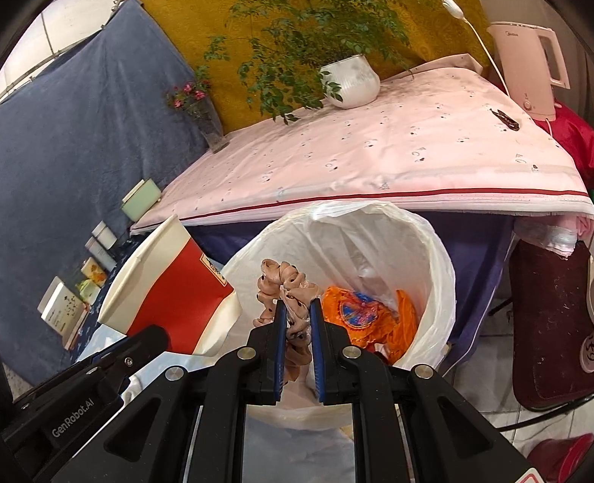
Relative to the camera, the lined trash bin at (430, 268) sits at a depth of six inches.
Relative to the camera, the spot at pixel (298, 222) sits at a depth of twelve inches.
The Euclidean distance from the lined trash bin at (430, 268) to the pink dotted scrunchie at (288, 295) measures four inches.
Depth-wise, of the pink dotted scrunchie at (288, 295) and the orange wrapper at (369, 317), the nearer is the pink dotted scrunchie.
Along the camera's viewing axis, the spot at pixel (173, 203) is twenty-four inches out.
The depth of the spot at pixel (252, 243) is twelve inches.
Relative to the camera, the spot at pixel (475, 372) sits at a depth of twenty-two inches.
